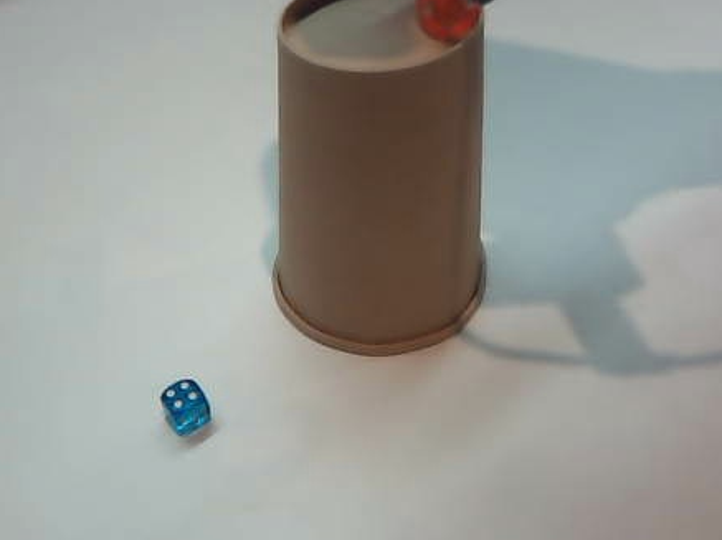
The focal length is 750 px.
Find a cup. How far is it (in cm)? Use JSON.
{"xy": [380, 202], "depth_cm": 20.3}
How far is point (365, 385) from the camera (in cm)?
23.2
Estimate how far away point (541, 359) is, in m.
0.231
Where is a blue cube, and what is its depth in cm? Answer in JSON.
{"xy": [187, 407], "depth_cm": 21.9}
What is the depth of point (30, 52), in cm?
39.3
